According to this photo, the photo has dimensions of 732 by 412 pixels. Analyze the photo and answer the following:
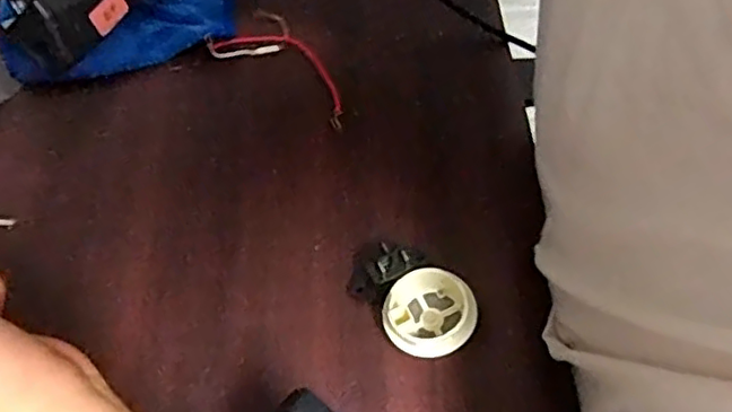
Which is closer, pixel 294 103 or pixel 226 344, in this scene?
pixel 226 344

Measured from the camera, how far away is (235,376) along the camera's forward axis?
0.359 meters

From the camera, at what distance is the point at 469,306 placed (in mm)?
349

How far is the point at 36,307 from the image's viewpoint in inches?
15.10

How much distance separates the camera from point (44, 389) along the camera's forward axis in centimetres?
22.2

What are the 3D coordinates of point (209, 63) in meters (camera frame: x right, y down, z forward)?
(-0.109, -0.099, 0.476)

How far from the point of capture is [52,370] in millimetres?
227

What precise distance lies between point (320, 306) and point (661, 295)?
0.208m

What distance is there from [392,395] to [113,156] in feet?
0.790

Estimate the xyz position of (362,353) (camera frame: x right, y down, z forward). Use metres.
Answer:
(-0.002, 0.079, 0.365)

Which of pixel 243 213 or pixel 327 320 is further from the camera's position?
pixel 243 213

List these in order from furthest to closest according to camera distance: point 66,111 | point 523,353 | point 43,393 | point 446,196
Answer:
point 66,111
point 446,196
point 523,353
point 43,393

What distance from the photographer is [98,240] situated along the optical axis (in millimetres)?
412

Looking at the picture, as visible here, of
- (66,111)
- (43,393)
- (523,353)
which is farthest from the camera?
(66,111)

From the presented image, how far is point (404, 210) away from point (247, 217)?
0.096 metres

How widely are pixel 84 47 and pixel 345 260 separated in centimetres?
23.7

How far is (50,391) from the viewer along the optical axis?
223mm

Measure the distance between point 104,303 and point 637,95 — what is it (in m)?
0.306

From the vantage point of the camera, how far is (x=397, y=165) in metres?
0.432

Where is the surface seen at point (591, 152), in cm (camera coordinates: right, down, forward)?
(8.3, -2.0, 25.3)

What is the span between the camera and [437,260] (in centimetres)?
38.8

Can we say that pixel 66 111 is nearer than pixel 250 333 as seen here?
No

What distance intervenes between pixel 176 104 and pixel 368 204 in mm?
155
